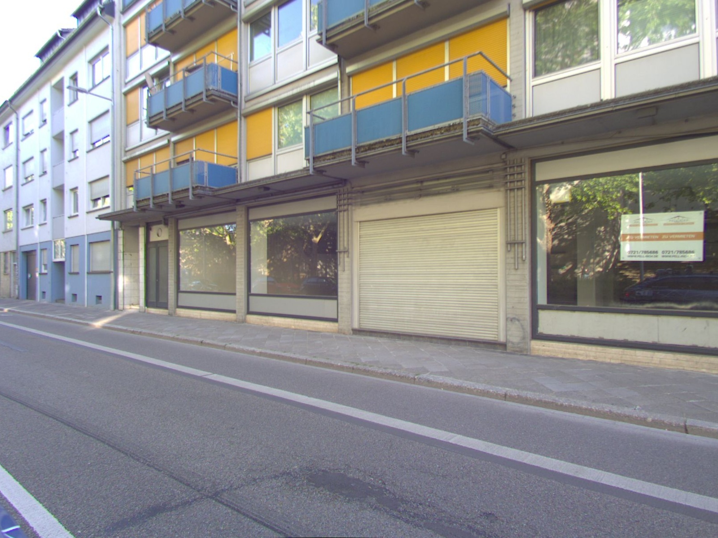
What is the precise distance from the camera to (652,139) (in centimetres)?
697

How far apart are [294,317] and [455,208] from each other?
16.8 ft

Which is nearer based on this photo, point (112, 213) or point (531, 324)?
point (531, 324)

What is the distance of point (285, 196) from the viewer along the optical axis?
11635 mm

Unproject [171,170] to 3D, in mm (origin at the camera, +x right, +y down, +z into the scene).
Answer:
(-6705, -3442, 15613)

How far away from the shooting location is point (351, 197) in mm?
10334

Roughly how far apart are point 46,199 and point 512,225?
26.0m

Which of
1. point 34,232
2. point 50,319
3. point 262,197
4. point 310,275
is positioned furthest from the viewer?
point 34,232

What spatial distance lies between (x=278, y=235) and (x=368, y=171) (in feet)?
33.8

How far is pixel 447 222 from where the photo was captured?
29.8 ft

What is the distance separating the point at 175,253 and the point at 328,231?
6.89m

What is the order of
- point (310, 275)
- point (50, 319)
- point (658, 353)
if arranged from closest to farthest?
1. point (658, 353)
2. point (50, 319)
3. point (310, 275)

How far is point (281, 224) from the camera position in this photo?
542 inches

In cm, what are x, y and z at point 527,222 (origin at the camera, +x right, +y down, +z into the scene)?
(291, -79, 799)

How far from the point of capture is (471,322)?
8723mm

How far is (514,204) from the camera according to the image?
8.12m

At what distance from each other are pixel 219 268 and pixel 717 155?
1460cm

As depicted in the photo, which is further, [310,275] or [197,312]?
[310,275]

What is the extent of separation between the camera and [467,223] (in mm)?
8798

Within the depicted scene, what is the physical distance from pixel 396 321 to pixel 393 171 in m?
3.14

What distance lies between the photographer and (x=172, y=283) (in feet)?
50.4

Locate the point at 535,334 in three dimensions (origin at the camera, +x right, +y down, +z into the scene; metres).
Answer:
(3.06, 1.11, 8.03)

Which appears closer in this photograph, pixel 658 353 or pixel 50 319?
pixel 658 353
